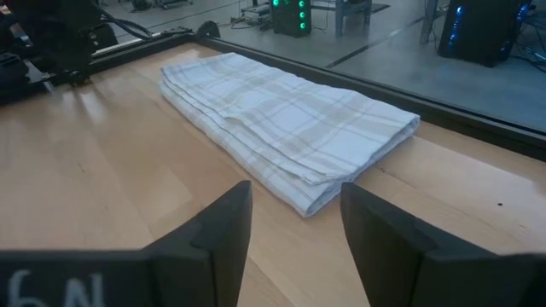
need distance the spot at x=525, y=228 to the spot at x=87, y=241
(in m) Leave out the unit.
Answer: 0.341
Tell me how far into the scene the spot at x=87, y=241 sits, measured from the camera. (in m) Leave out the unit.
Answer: 0.234
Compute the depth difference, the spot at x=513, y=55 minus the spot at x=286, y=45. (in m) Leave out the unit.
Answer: -0.987
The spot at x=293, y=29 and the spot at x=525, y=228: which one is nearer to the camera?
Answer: spot at x=525, y=228
